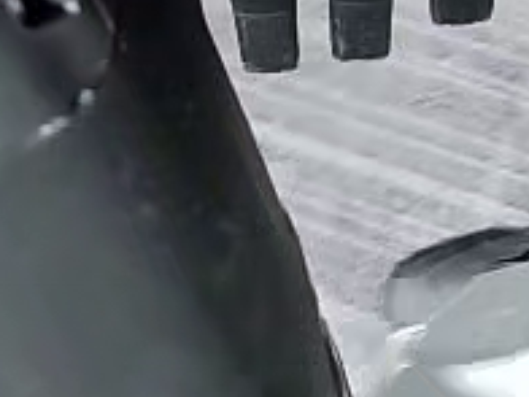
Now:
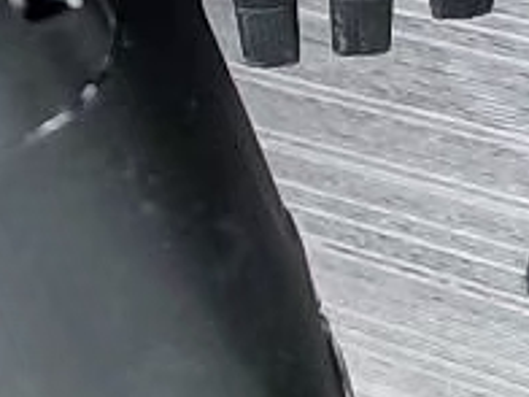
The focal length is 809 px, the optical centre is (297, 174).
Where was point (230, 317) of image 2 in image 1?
on the gripper
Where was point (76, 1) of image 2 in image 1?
on the gripper
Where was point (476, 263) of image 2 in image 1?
out of view
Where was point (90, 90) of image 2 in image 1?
on the gripper
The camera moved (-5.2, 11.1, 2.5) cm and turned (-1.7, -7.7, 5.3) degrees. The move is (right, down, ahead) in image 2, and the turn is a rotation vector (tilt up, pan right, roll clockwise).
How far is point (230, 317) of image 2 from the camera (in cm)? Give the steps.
Match in image 1: it moves with the camera, so can't triangulate
Depth by eye ≈ 7.8 cm
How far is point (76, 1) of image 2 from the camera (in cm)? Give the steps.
Match in image 1: it moves with the camera, so can't triangulate
Depth by eye ≈ 5.9 cm
